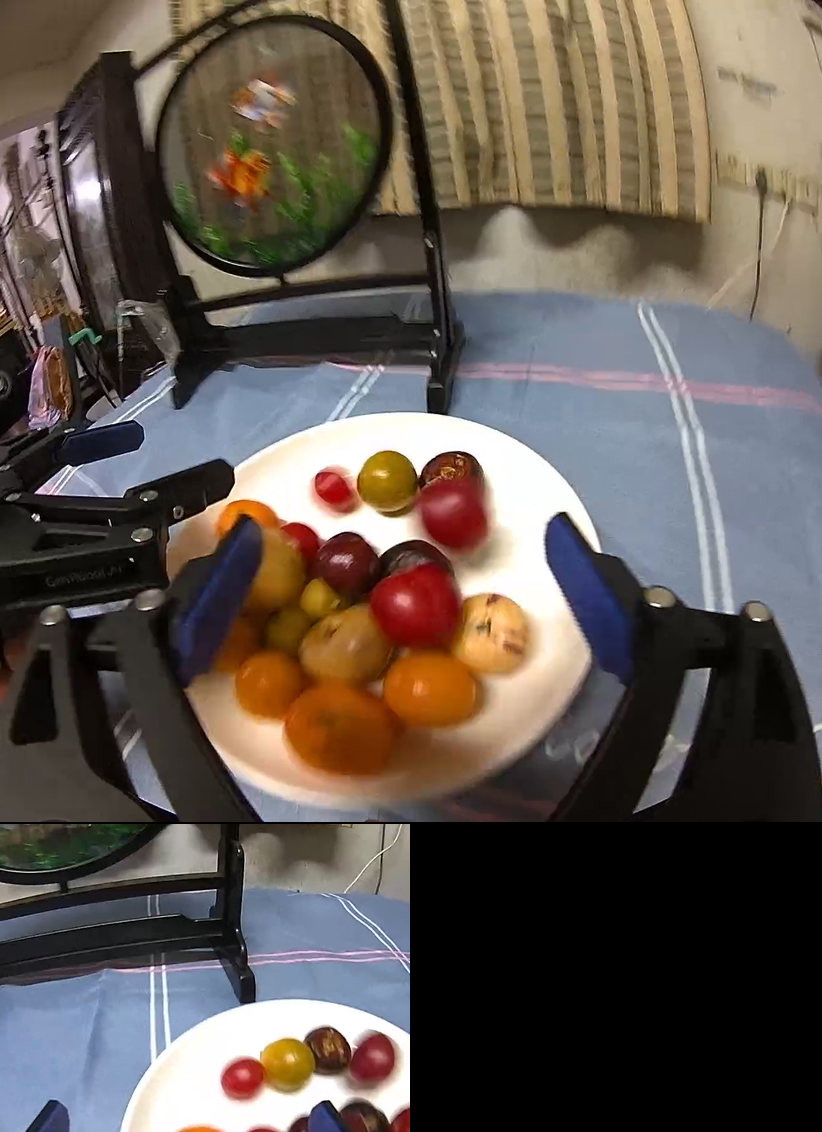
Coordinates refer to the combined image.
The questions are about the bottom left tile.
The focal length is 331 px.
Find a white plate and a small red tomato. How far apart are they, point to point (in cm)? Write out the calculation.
White plate: pixel (182, 1095), depth ≈ 22.3 cm
Small red tomato: pixel (242, 1078), depth ≈ 21.8 cm
Difference across the image ≈ 4.3 cm
Depth difference = 22.3 − 21.8 = 0.5 cm
Straight-line distance = √(difference across the image² + depth difference²) = √(4.3² + 0.5²) = 4.3 cm
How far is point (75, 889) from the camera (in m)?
0.30
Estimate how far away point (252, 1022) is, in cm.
26.1
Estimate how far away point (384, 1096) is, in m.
0.22
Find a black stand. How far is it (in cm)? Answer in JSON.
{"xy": [80, 939], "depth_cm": 33.7}
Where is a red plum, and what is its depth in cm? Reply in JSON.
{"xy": [372, 1055], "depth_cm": 20.4}
